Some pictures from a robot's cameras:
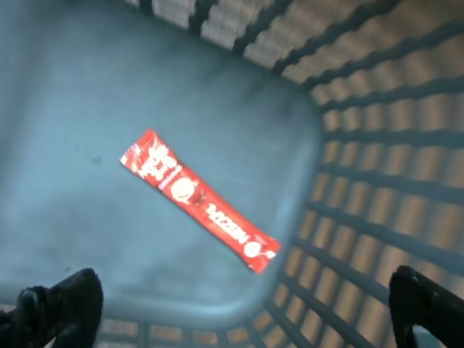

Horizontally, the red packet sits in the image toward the left.
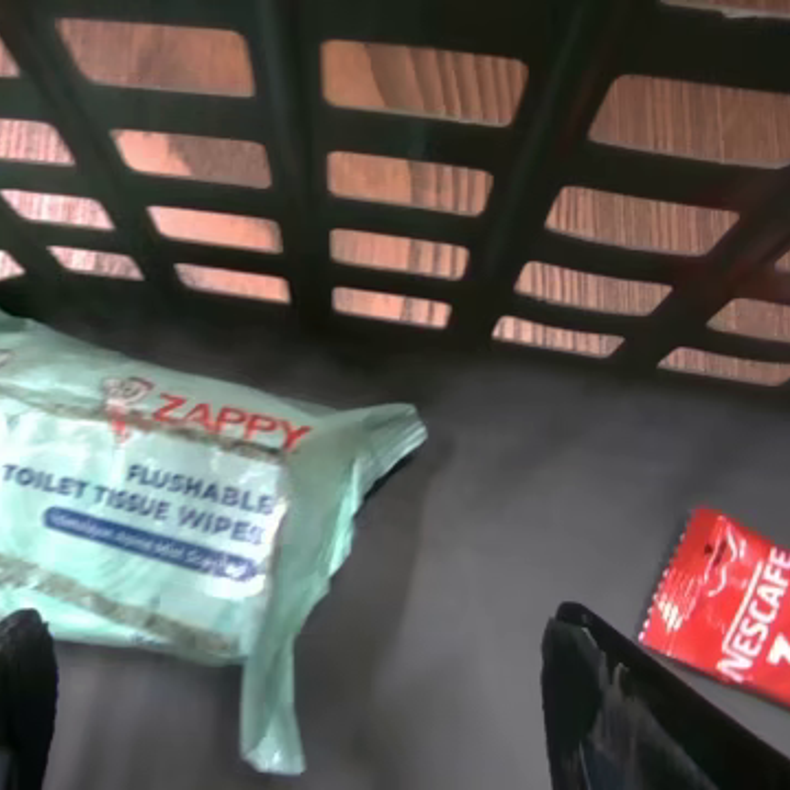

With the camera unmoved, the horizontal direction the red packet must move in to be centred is left.
